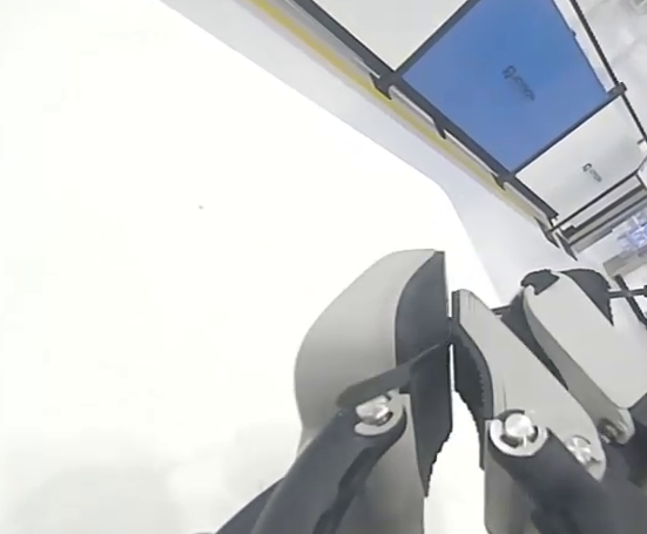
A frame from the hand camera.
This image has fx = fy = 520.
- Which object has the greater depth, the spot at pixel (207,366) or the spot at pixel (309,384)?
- the spot at pixel (207,366)
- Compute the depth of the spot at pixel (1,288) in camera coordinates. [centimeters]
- roughly 23.6 centimeters
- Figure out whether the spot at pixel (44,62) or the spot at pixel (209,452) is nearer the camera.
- the spot at pixel (209,452)
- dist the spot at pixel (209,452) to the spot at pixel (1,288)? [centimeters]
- roughly 11.0 centimeters
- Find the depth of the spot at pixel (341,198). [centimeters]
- roughly 47.8 centimeters
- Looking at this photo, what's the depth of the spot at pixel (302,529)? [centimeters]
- roughly 7.4 centimeters
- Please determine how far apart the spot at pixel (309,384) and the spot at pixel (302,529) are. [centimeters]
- roughly 3.3 centimeters
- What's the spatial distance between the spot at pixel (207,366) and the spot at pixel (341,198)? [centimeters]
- roughly 23.5 centimeters
